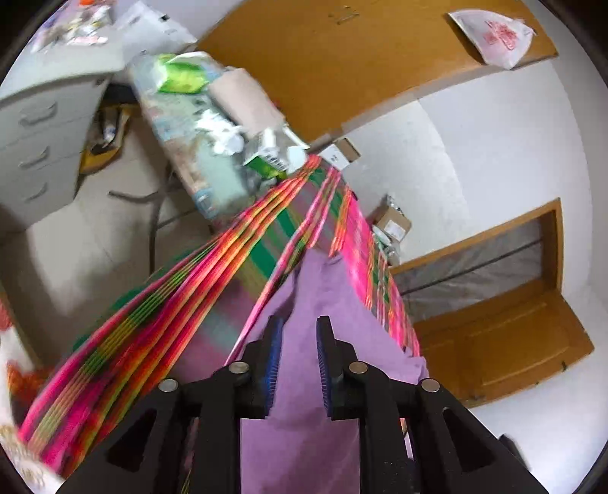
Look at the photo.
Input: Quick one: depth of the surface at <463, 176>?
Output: 113.8 cm
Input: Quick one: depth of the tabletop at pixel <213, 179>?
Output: 39.8 cm
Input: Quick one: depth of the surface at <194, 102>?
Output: 40.5 cm
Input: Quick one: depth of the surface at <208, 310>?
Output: 17.7 cm
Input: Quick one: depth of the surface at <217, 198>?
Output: 39.4 cm
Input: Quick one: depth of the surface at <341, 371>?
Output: 7.8 cm
